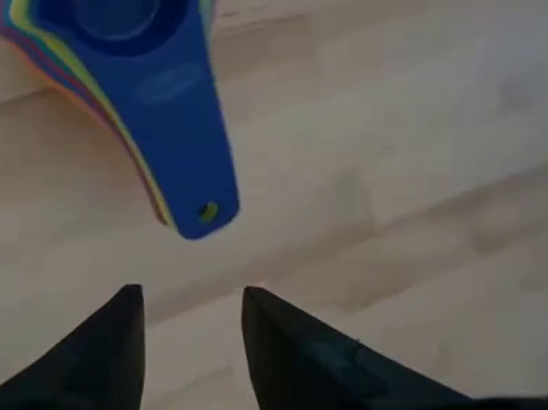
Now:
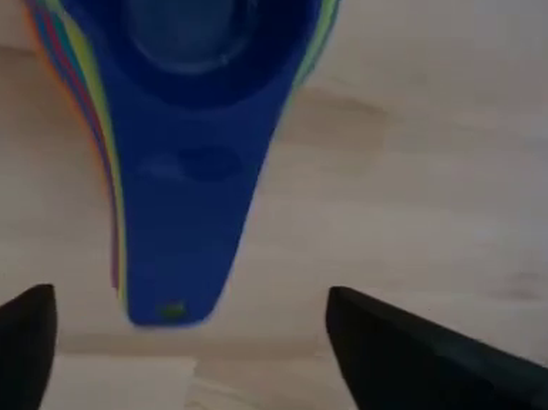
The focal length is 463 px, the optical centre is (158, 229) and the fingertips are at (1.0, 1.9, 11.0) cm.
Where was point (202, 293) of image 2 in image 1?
[222, 189]
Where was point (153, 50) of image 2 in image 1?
[105, 31]
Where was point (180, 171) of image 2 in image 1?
[158, 98]
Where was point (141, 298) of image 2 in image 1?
[183, 215]
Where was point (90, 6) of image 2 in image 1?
[53, 19]
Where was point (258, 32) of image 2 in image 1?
out of view
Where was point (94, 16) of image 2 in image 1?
[60, 24]
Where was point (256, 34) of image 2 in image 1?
out of view
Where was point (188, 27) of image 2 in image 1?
[120, 6]
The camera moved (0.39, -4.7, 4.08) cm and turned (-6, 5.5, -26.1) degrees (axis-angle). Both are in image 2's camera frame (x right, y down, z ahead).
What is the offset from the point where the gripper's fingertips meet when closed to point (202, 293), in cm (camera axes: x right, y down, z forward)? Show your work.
In image 1: (222, 189)
Lens distortion: small
With the camera's turn undone = (222, 189) rotated by (6, -5.5, 26.1) degrees = (201, 164)
Disparity in y = 164 − 293 = -129 px
Pixels from centre = 164 − 229 = -65 px
Depth = (focal length × move down − pixels from centre × move ahead) ÷ disparity = (463 × (-4.7) − (-65) × 4.08) ÷ (-129) = (-2176.1 − (-265.2)) ÷ (-129) = -1910.9 ÷ (-129) = 14.8 cm
Right of the camera = (x − centre x) × depth ÷ focal length = (202 − 158) × 14.8 ÷ 463 = 1.4 cm
Down from the camera = (y − centre y) × depth ÷ focal length = (293 − 229) × 14.8 ÷ 463 = 2.0 cm
From the fingertips = (right, down, depth) − fingertips = (1.4, 2.0, 14.8) − (1.0, 1.9, 11.0) = (0.4, 0.1, 3.8) cm
If I closed now, would that point be between the fingertips? no
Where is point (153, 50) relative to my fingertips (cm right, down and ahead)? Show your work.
In image 1: (105, 31)
Lens distortion: small
With the camera's turn undone = (105, 31) rotated by (6, -5.5, 26.1) degrees = (167, -43)
Disparity in y = -43 − 50 = -93 px
Pixels from centre = -43 − 229 = -272 px
Depth = (focal length × move down − pixels from centre × move ahead) ÷ disparity = (463 × (-4.7) − (-272) × 4.08) ÷ (-93) = (-2176.1 − (-1109.76)) ÷ (-93) = -1066.34 ÷ (-93) = 11.5 cm
Right of the camera = (x − centre x) × depth ÷ focal length = (153 − 158) × 11.5 ÷ 463 = -0.1 cm
Down from the camera = (y − centre y) × depth ÷ focal length = (50 − 229) × 11.5 ÷ 463 = -4.4 cm
From the fingertips = (right, down, depth) − fingertips = (-0.1, -4.4, 11.5) − (1.0, 1.9, 11.0) = (-1.1, -6.3, 0.5) cm
If I closed now, would that point be between the fingertips? no
